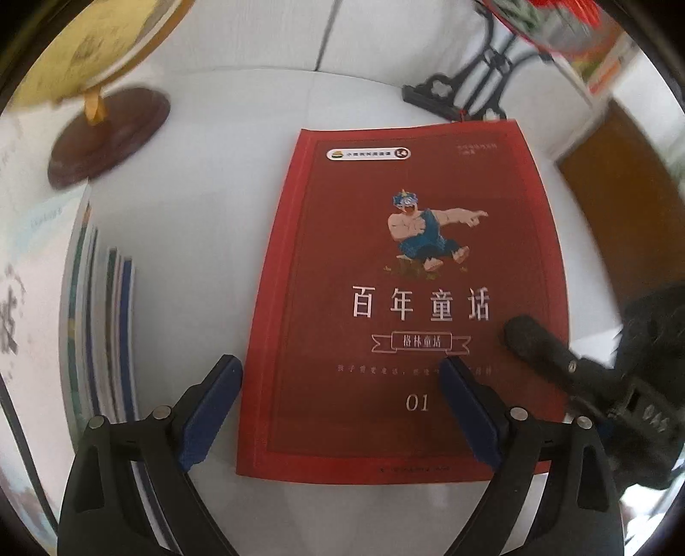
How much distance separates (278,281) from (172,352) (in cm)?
6.8

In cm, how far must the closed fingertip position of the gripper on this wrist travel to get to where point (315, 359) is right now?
1.6

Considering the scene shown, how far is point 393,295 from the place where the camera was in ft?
0.418

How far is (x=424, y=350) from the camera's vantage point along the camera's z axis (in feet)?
0.381

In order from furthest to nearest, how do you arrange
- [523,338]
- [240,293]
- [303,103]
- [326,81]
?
[326,81], [303,103], [240,293], [523,338]

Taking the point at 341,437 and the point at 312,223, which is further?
the point at 312,223

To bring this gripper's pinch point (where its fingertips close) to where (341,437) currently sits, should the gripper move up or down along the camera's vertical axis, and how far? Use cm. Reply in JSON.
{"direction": "down", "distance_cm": 3.4}

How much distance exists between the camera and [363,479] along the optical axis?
9.5 centimetres

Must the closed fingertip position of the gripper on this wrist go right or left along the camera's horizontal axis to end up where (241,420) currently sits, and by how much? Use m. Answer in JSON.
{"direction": "left", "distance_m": 0.046}

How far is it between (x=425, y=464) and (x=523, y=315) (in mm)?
86

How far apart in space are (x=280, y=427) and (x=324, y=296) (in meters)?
0.068

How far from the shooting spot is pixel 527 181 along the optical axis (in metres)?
0.130

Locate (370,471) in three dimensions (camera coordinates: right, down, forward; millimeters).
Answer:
(14, 84, 97)

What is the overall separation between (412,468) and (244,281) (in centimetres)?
12.7

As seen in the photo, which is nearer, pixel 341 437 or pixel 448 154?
pixel 341 437

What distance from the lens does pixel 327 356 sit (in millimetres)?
119

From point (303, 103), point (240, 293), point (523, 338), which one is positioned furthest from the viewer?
point (303, 103)

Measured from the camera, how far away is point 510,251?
0.401ft

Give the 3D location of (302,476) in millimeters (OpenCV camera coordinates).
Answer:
(-17, 87, 96)

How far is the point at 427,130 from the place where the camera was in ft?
0.541

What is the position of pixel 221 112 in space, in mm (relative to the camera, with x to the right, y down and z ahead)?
(-105, -154, 180)

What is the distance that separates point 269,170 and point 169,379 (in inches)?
5.73

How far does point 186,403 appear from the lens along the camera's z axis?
0.072m

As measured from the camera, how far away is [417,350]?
116 mm

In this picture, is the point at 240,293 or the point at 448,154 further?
the point at 448,154

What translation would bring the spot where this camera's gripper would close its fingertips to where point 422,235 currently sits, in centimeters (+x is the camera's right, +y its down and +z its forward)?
(4.5, -6.2, 0.6)

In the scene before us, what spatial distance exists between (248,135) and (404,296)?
0.552 feet
